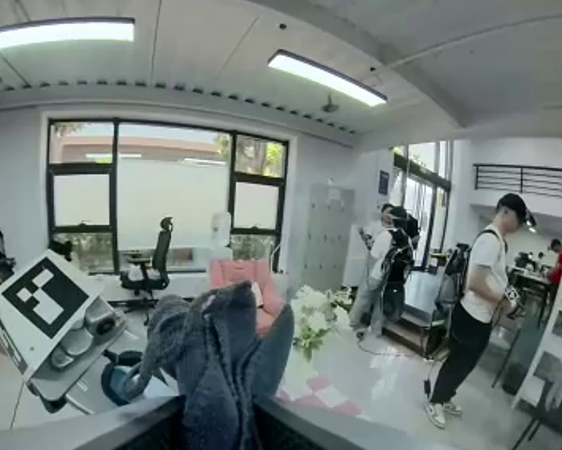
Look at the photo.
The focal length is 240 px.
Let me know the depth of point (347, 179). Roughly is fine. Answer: The distance between the lens and point (347, 179) is 4.31 metres.
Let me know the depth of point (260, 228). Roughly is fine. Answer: The distance between the lens and point (260, 228) is 3.82 metres.
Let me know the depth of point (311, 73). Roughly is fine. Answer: The distance between the lens and point (311, 73) is 2.01 metres.
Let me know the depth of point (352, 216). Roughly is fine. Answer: The distance between the lens and point (352, 216) is 3.81 metres.
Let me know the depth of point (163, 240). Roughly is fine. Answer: The distance between the lens and point (163, 240) is 2.54 metres.
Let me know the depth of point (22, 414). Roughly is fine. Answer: The distance between the lens and point (22, 414) is 0.69 metres.
